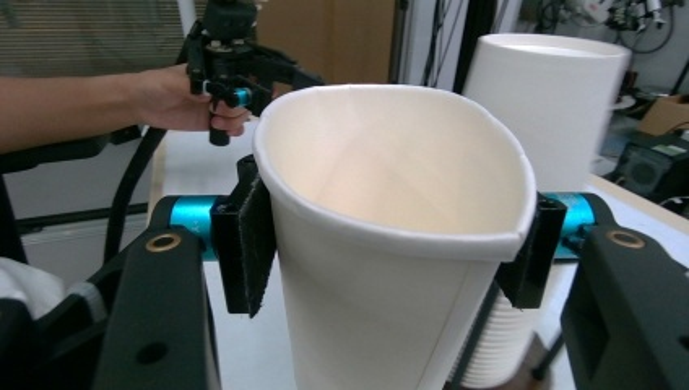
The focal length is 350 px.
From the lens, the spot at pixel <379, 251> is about 6 cm away.
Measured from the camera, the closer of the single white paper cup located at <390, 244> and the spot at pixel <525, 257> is the single white paper cup located at <390, 244>.
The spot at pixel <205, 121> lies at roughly 41 cm from the camera.
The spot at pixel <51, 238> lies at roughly 126 cm from the camera.
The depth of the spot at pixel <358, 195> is 13 cm.
